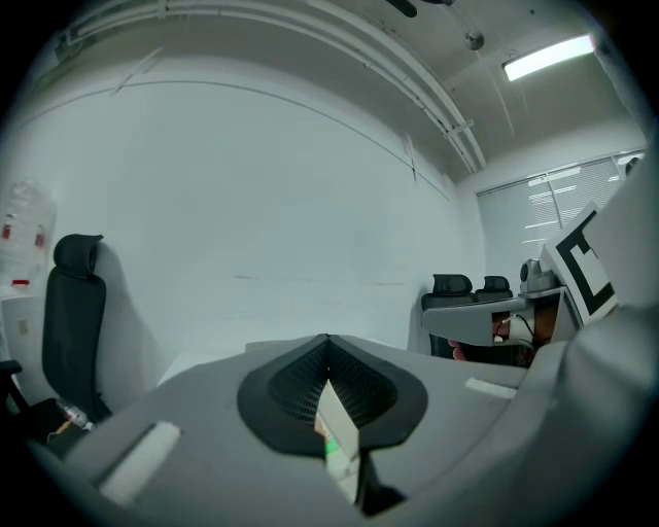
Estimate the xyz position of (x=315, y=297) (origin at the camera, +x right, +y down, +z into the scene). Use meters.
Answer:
(-0.062, 0.172, 0.704)

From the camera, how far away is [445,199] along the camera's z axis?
1646 millimetres

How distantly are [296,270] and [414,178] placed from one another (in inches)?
55.86

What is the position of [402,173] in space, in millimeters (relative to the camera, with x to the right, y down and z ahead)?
(640, -771, 1182)

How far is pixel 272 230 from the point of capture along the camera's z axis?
63.5 centimetres

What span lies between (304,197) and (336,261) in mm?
358

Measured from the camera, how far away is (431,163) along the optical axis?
1.653 metres

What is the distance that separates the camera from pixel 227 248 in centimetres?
54.0

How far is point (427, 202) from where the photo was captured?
1.355 meters

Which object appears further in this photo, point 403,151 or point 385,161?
point 403,151

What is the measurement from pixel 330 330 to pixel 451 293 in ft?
3.258

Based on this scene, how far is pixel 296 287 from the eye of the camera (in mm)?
664

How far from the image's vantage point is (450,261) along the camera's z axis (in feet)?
4.941

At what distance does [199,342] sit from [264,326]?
0.268 m

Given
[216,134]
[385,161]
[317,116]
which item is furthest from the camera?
[385,161]

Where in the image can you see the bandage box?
(338, 437)

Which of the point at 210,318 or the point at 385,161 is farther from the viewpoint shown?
the point at 385,161

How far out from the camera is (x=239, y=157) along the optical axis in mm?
572
